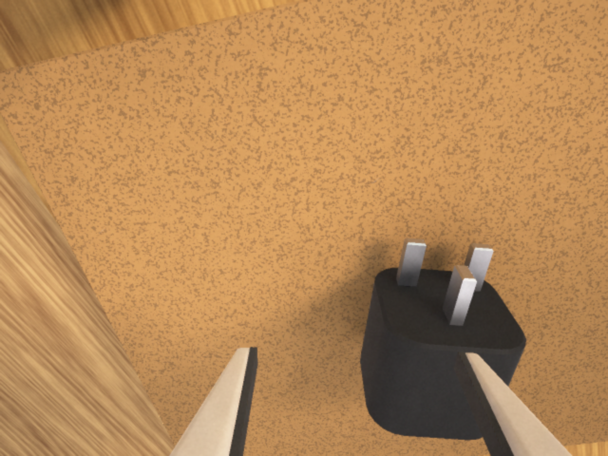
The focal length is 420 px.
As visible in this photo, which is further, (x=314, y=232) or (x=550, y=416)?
(x=550, y=416)

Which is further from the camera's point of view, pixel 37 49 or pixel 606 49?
pixel 37 49

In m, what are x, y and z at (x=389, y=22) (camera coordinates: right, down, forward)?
(0.024, -0.058, 0.119)

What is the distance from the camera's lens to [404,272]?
0.463 ft

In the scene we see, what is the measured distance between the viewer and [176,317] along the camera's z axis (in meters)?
0.169

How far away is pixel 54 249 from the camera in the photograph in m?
0.189

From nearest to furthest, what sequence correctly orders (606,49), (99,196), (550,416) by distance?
(606,49) < (99,196) < (550,416)

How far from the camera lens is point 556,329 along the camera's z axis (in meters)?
0.169

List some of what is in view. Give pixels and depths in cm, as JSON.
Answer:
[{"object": "plug", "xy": [431, 341], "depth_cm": 12.0}, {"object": "box", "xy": [322, 193], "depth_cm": 14.3}]

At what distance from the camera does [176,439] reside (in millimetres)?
203

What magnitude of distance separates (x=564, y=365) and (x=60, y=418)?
10.26 inches

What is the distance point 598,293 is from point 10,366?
27.7 centimetres

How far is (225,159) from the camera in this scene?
0.454 feet

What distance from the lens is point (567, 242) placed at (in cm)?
15.1

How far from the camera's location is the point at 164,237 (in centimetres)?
15.2

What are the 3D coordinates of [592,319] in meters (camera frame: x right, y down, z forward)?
(0.114, 0.036, 0.166)

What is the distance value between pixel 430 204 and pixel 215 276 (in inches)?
3.27

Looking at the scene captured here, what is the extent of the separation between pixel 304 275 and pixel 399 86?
74 mm
